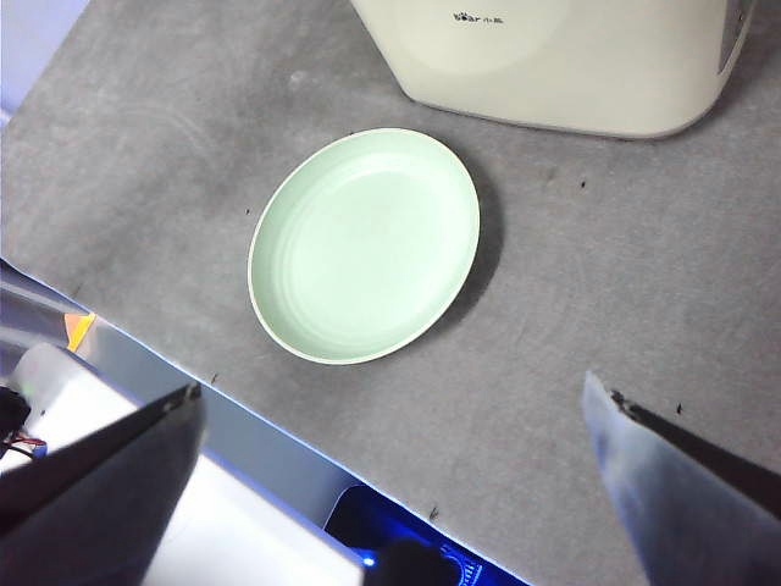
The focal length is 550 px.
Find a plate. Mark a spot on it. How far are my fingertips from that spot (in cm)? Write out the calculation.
Where the fingertips would meet: at (399, 397), depth: about 13.4 cm
Plate: at (364, 241), depth: about 44.6 cm
Ahead = object depth - fingertip depth = 44.6 - 13.4 = 31.2 cm
Right of the fingertips: about -2.9 cm
Down from the fingertips: about -6.7 cm
Distance = sqrt(ahead^2 + right^2 + down^2) = sqrt(31.2^2 + (-2.9)^2 + (-6.7)^2) = 32.0 cm
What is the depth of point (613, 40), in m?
0.298
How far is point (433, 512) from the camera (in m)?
0.356
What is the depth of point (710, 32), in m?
0.294
